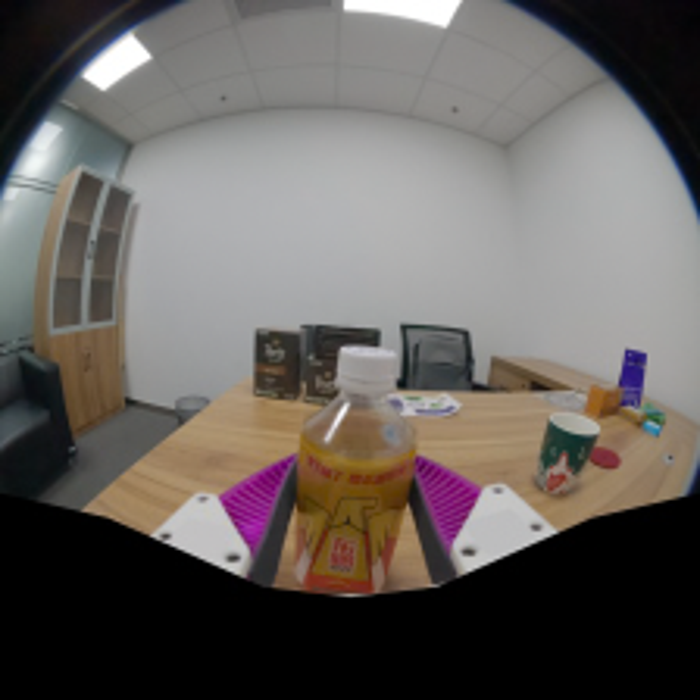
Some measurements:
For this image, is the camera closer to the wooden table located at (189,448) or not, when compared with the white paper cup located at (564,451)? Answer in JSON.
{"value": false}

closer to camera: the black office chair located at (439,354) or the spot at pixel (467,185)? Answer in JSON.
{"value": "black office chair located at (439,354)"}

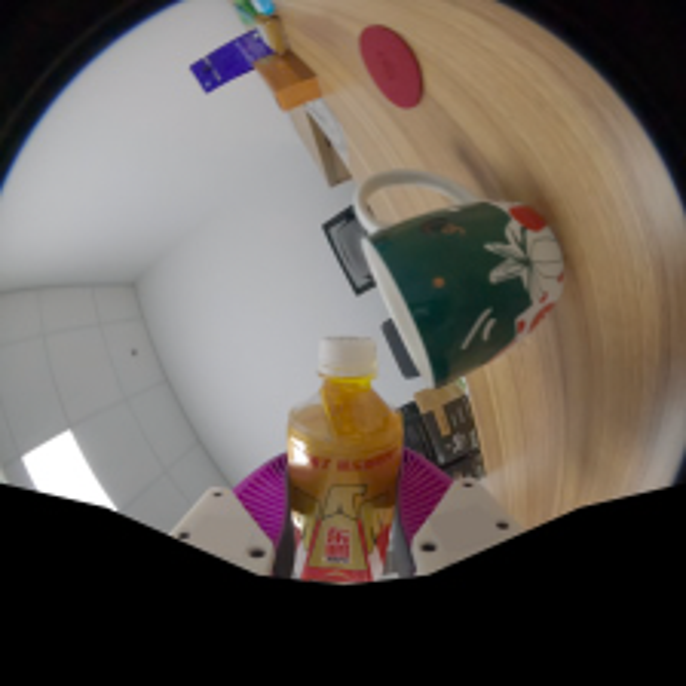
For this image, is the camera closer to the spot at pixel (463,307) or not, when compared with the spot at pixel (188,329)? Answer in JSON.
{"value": true}

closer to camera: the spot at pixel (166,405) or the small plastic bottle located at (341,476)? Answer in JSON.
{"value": "small plastic bottle located at (341,476)"}

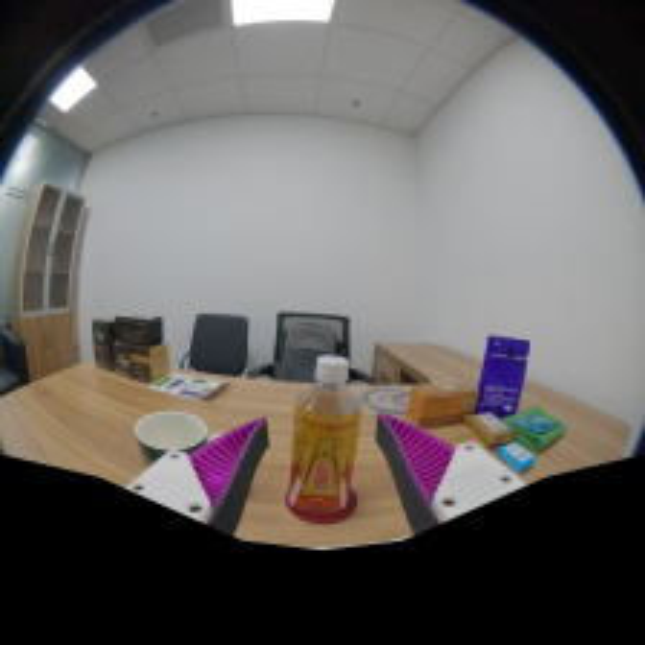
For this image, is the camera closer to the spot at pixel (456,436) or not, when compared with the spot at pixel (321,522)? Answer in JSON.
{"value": false}

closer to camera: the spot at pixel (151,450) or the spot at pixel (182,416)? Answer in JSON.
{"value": "spot at pixel (151,450)"}

